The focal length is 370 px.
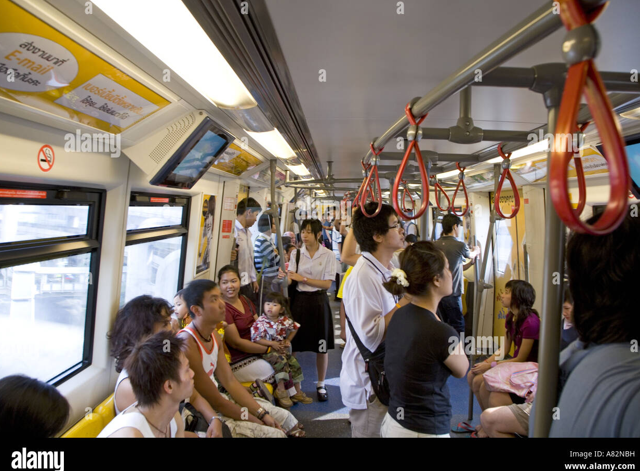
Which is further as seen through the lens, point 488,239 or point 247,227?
point 247,227

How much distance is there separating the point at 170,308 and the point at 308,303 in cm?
206

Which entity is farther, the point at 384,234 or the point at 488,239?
the point at 488,239

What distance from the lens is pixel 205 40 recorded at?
59.5 inches

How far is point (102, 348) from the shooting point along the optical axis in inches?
110

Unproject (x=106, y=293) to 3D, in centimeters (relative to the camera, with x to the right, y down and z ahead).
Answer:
(-159, 44, 279)

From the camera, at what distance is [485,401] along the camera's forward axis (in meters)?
3.39

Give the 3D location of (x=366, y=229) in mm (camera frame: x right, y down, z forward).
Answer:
(334, -46, 2667)

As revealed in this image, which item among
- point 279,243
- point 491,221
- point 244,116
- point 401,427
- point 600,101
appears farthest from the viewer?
point 279,243

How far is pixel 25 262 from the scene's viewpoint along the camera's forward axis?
206 centimetres

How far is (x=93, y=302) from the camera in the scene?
277 cm

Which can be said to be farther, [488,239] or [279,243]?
[279,243]

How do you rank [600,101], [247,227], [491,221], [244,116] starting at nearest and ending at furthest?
[600,101], [244,116], [491,221], [247,227]

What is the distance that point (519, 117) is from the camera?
2737mm

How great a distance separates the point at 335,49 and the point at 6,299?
7.15ft

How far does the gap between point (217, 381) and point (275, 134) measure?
224cm

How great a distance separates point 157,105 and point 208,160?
1.00 m

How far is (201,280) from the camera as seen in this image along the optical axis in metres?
3.05

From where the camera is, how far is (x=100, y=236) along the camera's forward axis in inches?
107

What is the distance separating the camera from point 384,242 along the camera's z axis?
8.57 feet

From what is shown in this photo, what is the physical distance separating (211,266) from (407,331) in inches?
157

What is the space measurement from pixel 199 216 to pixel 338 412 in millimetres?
2851

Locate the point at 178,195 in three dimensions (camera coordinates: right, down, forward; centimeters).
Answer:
(-160, -45, 424)
